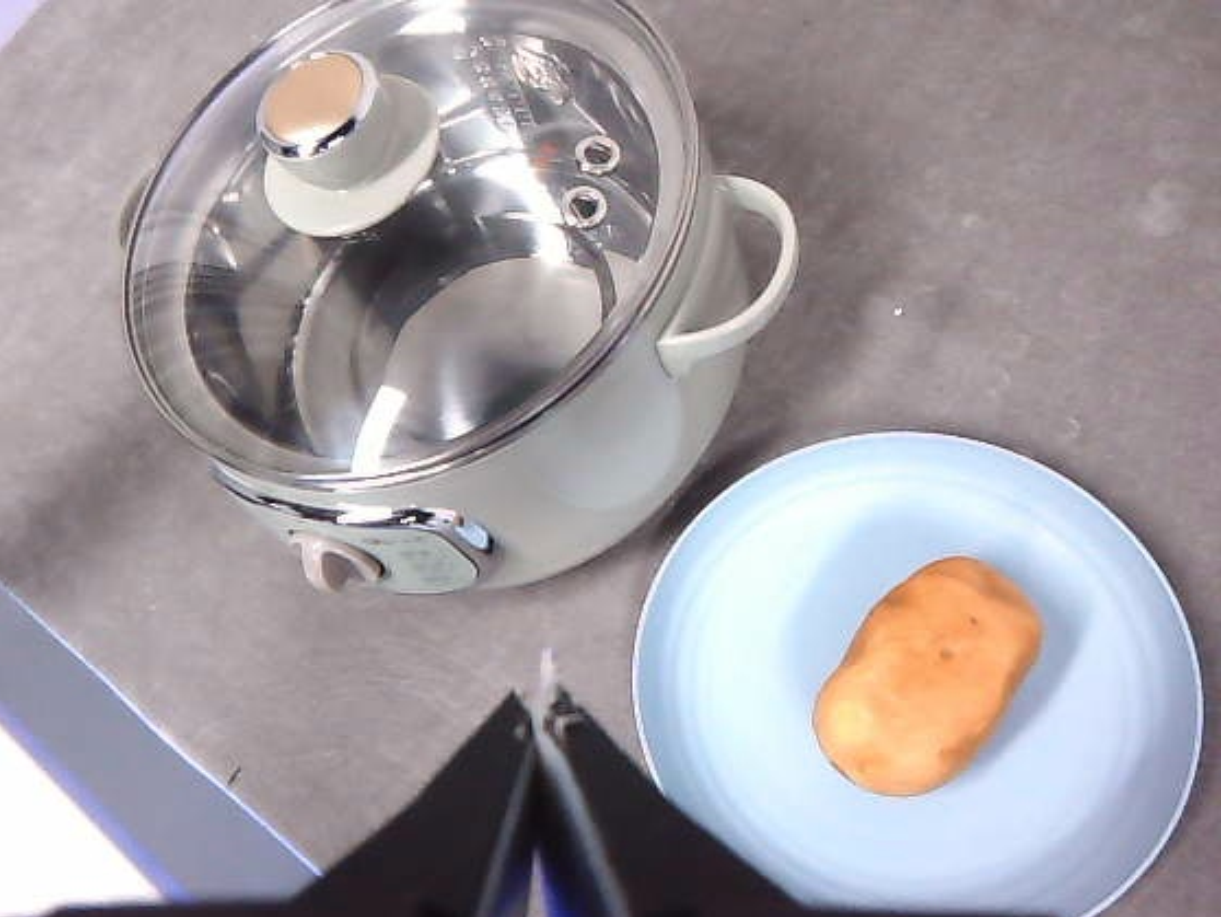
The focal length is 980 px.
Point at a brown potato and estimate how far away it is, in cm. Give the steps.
Location: (939, 657)
Edge pixels: (859, 784), (995, 570)
Span in pixels = √((995 − 859)² + (784 − 570)²) = 254 px
True span ≈ 9.1 cm
Distance from the camera = focal length × true span / span in pixels = 980 × 9.1 / 254 = 35.1 cm
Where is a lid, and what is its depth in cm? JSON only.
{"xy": [408, 141], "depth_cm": 35.5}
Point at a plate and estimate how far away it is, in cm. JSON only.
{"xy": [1064, 808], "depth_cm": 35.9}
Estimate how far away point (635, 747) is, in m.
0.419
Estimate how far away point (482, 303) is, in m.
0.504
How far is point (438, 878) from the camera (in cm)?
8.2
